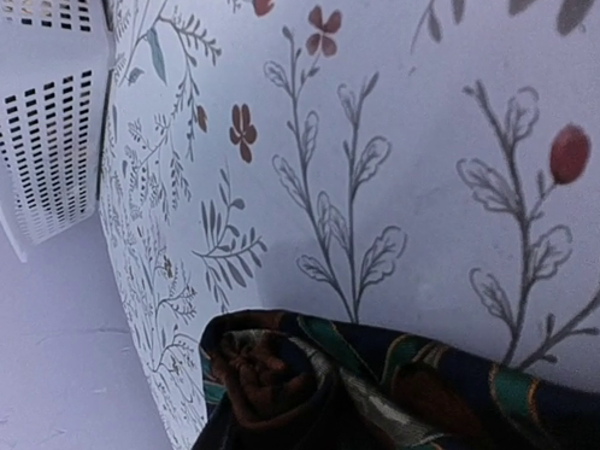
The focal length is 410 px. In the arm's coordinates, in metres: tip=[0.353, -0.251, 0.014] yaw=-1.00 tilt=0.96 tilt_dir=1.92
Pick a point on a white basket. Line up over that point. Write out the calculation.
White basket: pixel (33, 42)
Spot straight below the gripper: (334, 385)
Gap right in the picture ≈ -0.213 m
Gap up in the picture ≈ 0.116 m
Picture right, in the arm's axes = (cos(yaw), sin(yaw)) = (cos(-1.00), sin(-1.00)) = (0.540, -0.841)
Picture up, in the arm's axes = (-sin(yaw), cos(yaw)) = (0.841, 0.540)
Move = gap right × picture right + gap up × picture up = -0.213 × (0.540, -0.841) + 0.116 × (0.841, 0.540) = (-0.017, 0.242) m
New position = tip + move = (0.353, -0.251) + (-0.017, 0.242) = (0.336, -0.009) m
Distance to move = √((-0.017)² + 0.242²) = 0.243 m
Lined up before moving (within 0.02 m)? 0.243 ≥ 0.02, so no
